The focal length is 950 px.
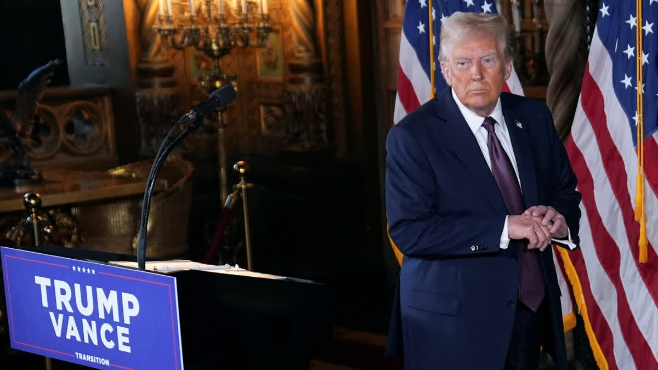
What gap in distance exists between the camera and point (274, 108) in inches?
297

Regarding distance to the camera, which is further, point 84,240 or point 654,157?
point 84,240

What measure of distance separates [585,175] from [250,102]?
411 cm

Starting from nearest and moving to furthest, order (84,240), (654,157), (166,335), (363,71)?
(166,335) < (654,157) < (84,240) < (363,71)

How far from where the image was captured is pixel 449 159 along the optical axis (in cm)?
265

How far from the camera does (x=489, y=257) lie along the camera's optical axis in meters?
2.67

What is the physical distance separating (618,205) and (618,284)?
31 cm

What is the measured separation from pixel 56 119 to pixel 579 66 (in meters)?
4.48

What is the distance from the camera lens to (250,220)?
24.8ft

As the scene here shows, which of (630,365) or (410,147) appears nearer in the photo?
(410,147)

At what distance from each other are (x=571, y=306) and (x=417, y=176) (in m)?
1.89

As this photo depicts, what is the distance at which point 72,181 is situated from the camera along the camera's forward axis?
6.14m

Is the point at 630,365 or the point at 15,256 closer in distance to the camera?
the point at 15,256

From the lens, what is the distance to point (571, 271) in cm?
407

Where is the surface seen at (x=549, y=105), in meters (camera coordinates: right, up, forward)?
(1.04, 0.38, 4.50)

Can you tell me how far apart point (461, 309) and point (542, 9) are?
2.92 meters

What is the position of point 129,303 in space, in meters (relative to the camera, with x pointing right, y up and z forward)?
(-0.48, -0.29, 2.29)

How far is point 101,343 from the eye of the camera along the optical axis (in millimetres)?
2361

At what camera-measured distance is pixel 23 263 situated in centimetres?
249

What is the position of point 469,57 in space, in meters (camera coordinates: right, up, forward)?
(0.39, 0.35, 2.62)

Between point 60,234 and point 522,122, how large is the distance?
12.4 ft

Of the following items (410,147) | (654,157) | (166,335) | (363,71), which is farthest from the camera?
(363,71)

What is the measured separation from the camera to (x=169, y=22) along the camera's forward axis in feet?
21.5
